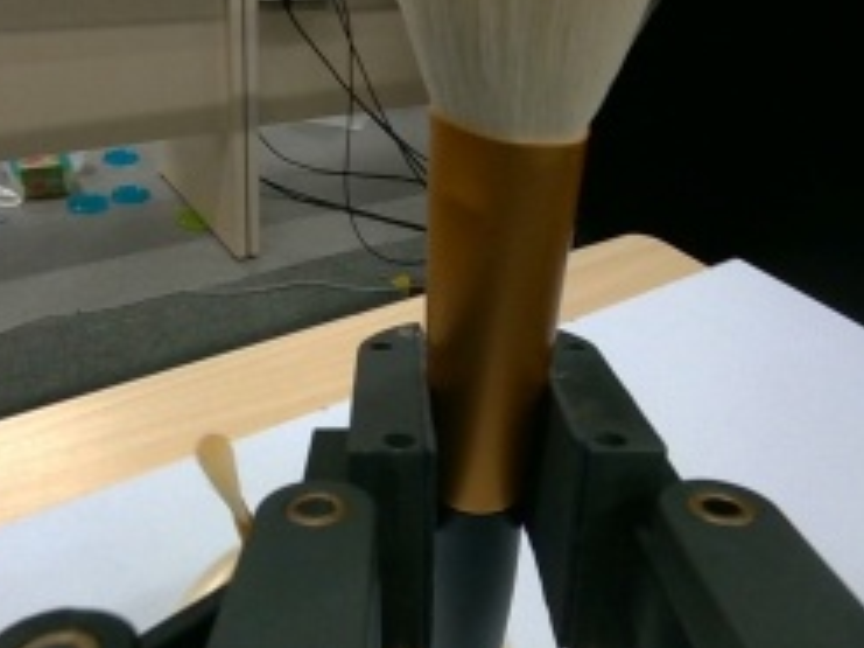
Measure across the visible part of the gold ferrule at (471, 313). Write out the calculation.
Real span ≈ 1.4 cm
Edges: (427, 312), (553, 315)
Apparent span = √((553 - 427)² + (315 - 312)²) = 126 px
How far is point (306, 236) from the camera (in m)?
1.959
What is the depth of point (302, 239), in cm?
194.7
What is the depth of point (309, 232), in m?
1.983
